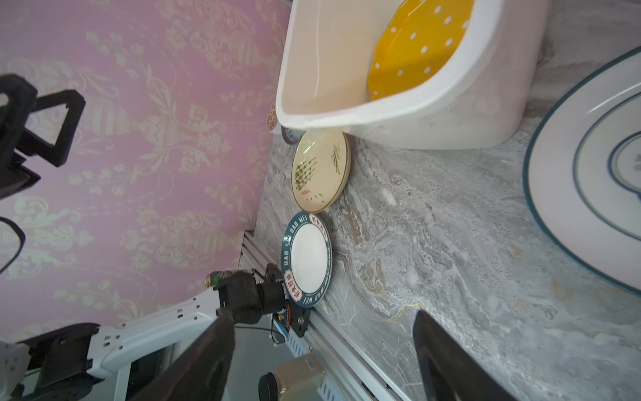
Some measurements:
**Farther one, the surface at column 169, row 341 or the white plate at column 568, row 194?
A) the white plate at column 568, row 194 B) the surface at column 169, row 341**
B

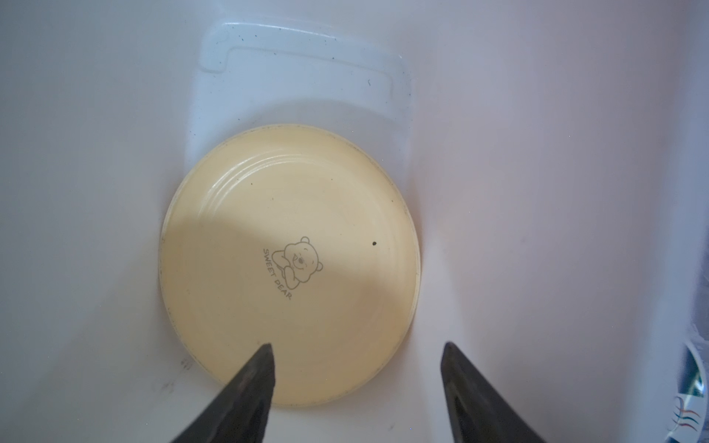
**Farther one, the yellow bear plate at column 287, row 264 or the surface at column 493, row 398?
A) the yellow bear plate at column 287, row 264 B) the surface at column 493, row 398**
A

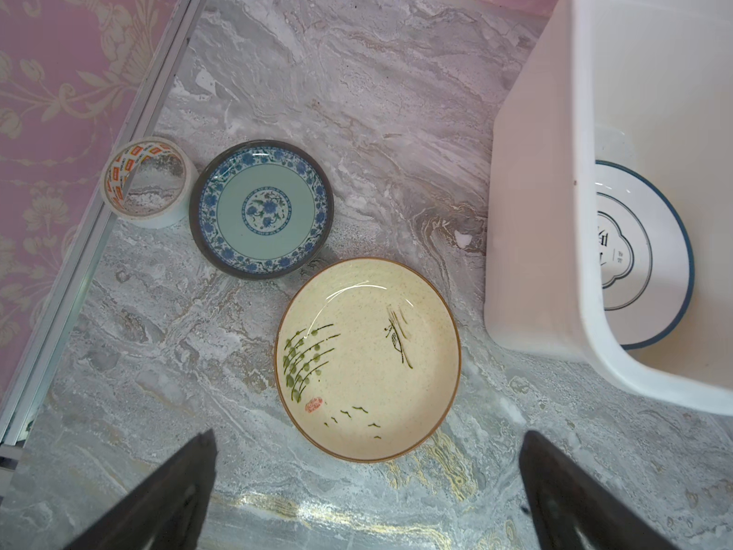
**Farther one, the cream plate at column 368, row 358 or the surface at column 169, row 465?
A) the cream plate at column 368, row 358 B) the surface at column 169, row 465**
A

